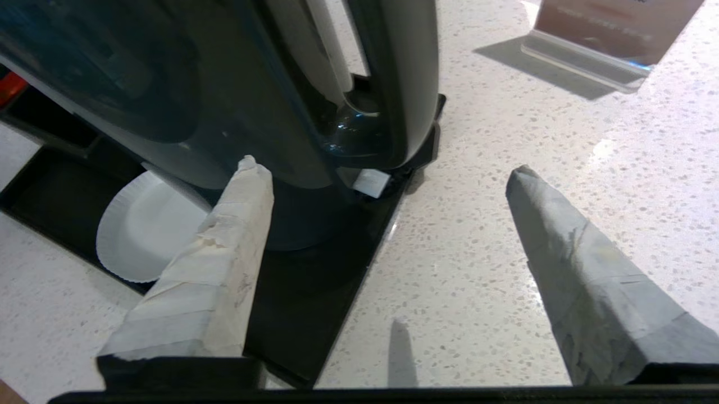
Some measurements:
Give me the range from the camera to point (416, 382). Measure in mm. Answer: 207
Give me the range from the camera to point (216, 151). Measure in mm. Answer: 154
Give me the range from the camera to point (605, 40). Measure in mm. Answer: 271
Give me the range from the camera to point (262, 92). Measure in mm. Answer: 137
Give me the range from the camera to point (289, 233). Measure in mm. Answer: 227
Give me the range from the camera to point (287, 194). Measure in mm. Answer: 192
